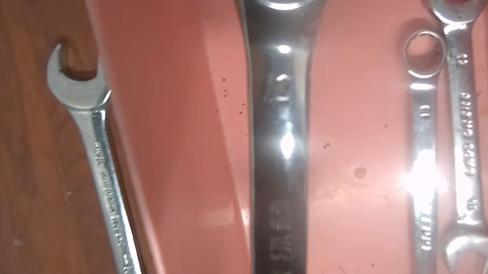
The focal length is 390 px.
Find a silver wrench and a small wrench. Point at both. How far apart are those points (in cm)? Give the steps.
Silver wrench: at (468, 236), depth ≈ 20.9 cm
Small wrench: at (422, 183), depth ≈ 20.5 cm
Gap in the image plane ≈ 3.8 cm
Depth gap = 20.9 - 20.5 = 0.4 cm
Straight-line distance = sqrt(gap in the image plane^2 + depth gap^2) = sqrt(3.8^2 + 0.4^2) = 3.8 cm
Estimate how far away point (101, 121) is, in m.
0.212
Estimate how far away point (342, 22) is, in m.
0.193
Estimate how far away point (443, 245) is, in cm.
21.3
